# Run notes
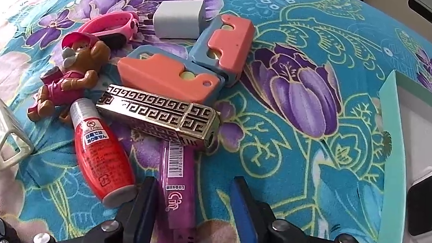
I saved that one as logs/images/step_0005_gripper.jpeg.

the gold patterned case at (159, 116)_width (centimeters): 2.3
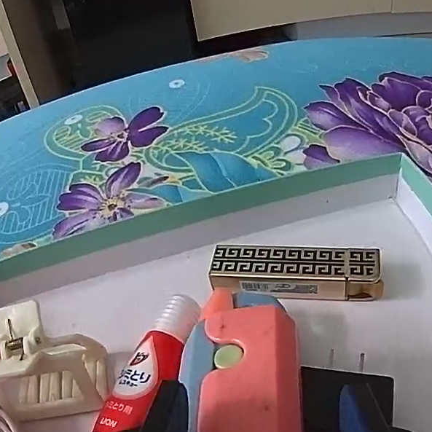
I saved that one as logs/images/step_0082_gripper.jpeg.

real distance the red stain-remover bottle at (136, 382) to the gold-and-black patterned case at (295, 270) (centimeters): 8.8
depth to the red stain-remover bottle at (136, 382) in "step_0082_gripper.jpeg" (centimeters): 17.1
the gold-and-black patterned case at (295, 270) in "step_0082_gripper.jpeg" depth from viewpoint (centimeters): 20.7
